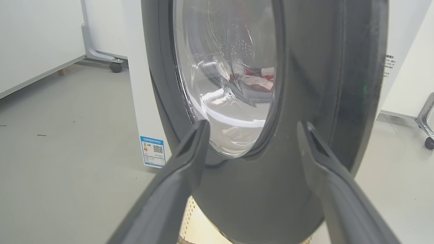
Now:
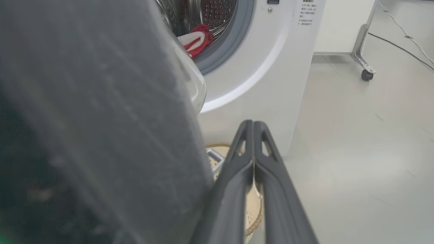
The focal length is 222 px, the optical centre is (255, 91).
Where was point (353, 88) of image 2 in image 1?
[414, 154]
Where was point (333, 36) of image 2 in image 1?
[398, 97]
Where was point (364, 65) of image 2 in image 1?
[429, 132]
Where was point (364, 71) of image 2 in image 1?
[428, 139]
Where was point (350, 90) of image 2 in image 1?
[410, 155]
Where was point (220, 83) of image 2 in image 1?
hidden
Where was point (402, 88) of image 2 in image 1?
out of view
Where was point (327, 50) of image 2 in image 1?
[390, 109]
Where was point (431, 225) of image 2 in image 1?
out of view
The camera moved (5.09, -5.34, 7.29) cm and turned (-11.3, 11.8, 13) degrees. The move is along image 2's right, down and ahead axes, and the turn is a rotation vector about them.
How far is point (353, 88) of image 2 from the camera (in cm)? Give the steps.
Same point in image 1: (414, 154)
Lens distortion: small
Corrected for the turn = (414, 154) rotated by (11.3, -11.8, -13) degrees = (355, 77)
Disparity in y = 77 - 88 = -11 px
Pixels from centre = 77 - 91 = -14 px
Depth = (focal length * move down - pixels from centre * move ahead) / disparity = (222 * (-5.34) - (-14) * 7.29) / (-11) = (-1185.48 - (-102.06)) / (-11) = -1083.42 / (-11) = 98.5 cm
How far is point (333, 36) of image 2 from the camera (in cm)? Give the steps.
Same point in image 1: (398, 97)
Lens distortion: small
Corrected for the turn = (398, 97) rotated by (11.3, -11.8, -13) degrees = (336, 29)
Disparity in y = 29 - 36 = -7 px, too small to triangulate
Depth by eye ~ 106.9 cm
